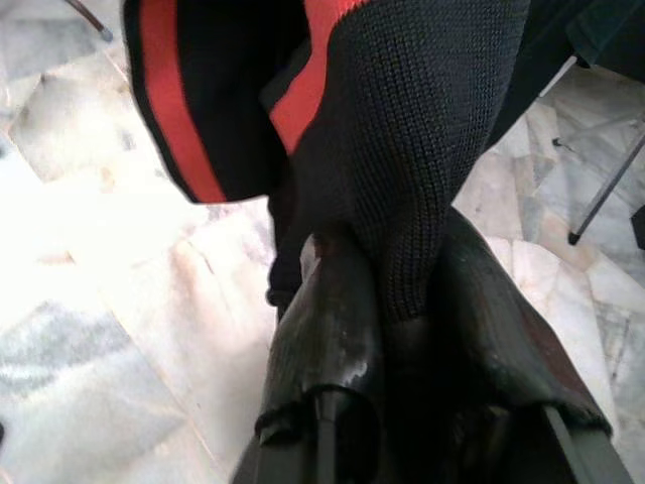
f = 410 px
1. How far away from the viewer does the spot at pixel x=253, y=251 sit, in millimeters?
around 899 millimeters
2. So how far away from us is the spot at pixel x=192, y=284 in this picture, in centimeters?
around 83.5 centimeters
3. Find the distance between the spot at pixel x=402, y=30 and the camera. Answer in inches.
around 2.5 inches
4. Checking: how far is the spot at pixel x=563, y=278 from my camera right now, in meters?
around 1.080 meters
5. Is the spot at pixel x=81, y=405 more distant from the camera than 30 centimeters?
yep
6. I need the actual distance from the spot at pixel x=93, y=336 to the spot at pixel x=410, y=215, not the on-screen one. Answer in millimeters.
around 836 millimeters
